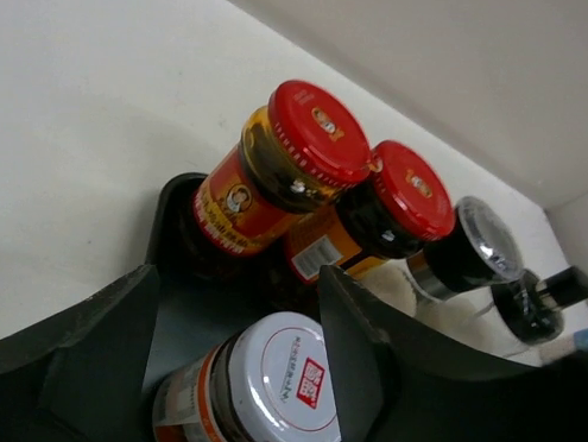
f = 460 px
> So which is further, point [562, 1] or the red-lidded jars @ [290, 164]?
My answer is point [562, 1].
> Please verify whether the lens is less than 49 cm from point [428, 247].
yes
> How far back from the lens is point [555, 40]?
The depth is 63 cm.
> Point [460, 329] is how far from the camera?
I'd say 38 cm.
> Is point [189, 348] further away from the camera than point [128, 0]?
no
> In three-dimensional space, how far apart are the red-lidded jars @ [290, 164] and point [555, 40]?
Somewhere around 57 cm.
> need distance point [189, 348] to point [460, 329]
~22 cm
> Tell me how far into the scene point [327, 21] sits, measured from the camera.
60 cm from the camera.
